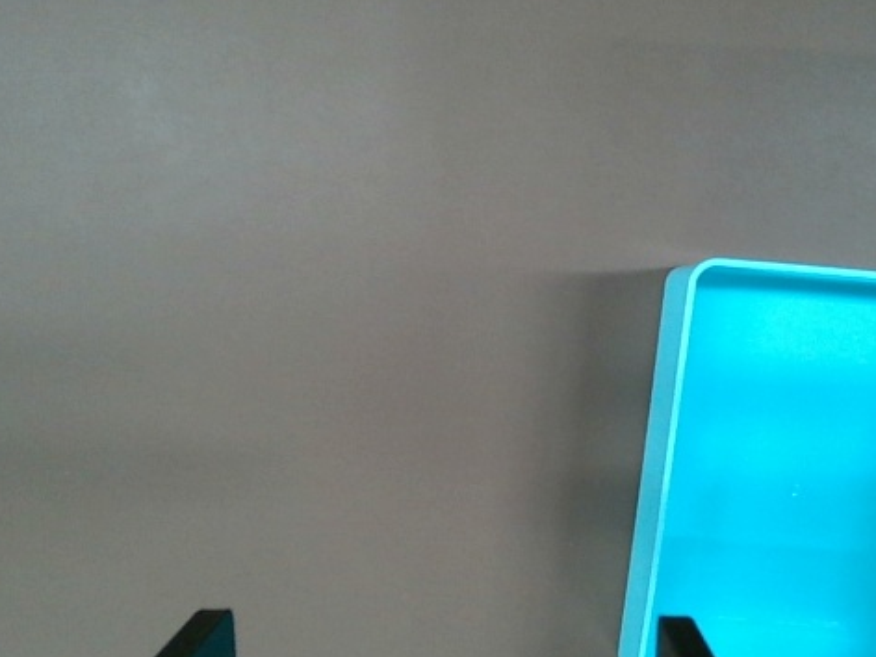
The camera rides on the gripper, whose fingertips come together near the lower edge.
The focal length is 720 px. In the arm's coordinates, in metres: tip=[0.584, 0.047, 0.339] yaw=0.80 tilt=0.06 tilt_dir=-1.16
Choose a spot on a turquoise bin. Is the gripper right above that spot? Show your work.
Turquoise bin: pixel (869, 444)
Spot straight below the gripper: (490, 370)
Gap right in the image ≈ 0.270 m
Gap up in the image ≈ -0.056 m
Image right, in the arm's axes = (cos(yaw), sin(yaw)) = (cos(0.80), sin(0.80)) = (0.697, 0.717)
Image up, in the arm's axes = (-sin(yaw), cos(yaw)) = (-0.717, 0.697)
Move = gap right × image right + gap up × image up = 0.270 × (0.697, 0.717) + (-0.056) × (-0.717, 0.697) = (0.228, 0.155) m
Target = tip + move = (0.584, 0.047) + (0.228, 0.155) = (0.812, 0.202) m
Distance to move = √(0.228² + 0.155²) = 0.276 m
Lined up (within 0.02 m)? 0.276 ≥ 0.02, so no
